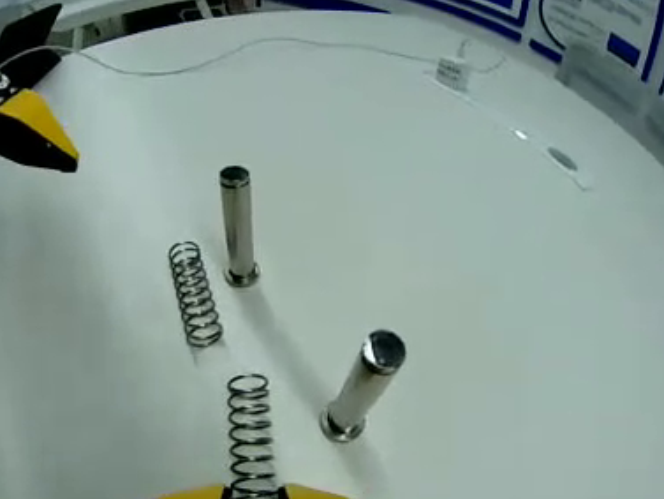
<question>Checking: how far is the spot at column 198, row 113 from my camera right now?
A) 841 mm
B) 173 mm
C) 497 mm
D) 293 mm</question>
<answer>D</answer>
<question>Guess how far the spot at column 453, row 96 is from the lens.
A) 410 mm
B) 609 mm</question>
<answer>A</answer>
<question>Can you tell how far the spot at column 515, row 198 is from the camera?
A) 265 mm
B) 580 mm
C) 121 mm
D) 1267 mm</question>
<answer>A</answer>
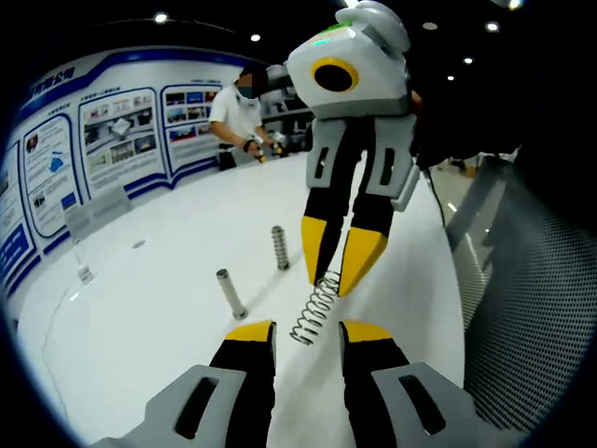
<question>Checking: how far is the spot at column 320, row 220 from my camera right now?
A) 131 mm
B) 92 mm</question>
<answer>A</answer>
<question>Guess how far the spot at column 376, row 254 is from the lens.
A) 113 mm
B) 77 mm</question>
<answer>A</answer>
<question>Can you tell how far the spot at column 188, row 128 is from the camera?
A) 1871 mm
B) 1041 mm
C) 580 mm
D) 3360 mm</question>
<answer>A</answer>
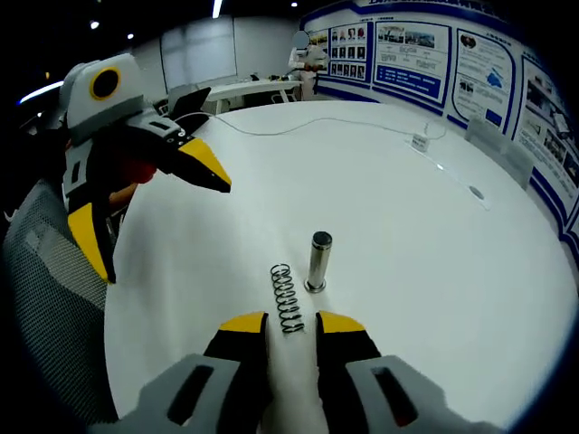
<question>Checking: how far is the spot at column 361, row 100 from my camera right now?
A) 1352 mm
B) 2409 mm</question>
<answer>B</answer>
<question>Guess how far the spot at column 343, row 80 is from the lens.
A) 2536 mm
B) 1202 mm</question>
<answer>A</answer>
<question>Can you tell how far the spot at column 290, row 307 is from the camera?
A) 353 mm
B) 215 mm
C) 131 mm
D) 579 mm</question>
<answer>C</answer>
